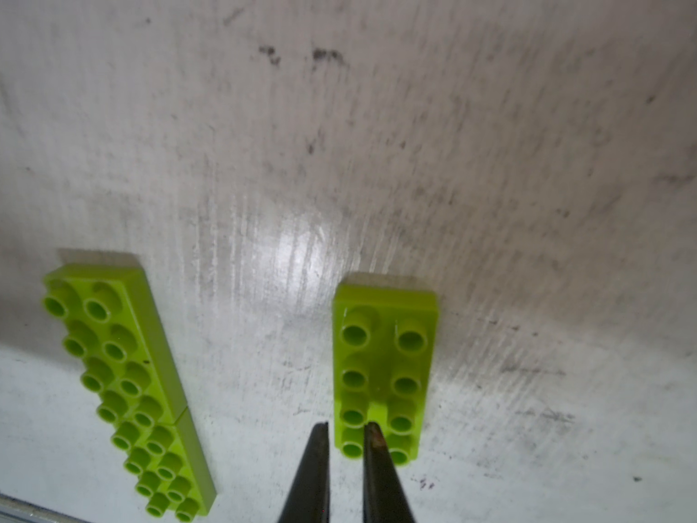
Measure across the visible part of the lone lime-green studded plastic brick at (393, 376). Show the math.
True size ≈ 3.0 cm
Edges: (333, 370), (428, 380)
Size in the image = √((428 - 333)² + (380 - 370)²) = 96 px
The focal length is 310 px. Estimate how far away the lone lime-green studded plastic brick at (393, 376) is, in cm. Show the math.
Distance = focal length · true size / size in the image = 310 · 3.0 / 96 = 9.7 cm
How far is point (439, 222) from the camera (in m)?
0.090
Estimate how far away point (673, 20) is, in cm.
6.7
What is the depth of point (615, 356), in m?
0.101
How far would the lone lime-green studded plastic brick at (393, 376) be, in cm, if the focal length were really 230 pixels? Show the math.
Distance = focal length · true size / size in the image = 230 · 3.0 / 96 = 7.2 cm
